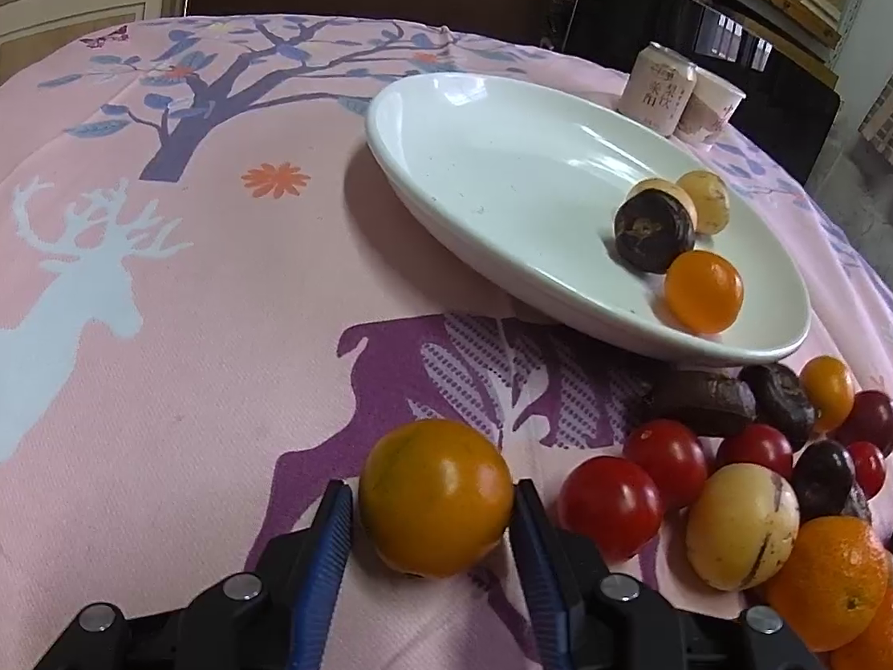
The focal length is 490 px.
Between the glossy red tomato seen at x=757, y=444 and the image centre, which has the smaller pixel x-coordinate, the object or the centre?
The centre
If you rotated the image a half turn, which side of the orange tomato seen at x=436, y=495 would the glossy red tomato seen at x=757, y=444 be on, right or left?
Left
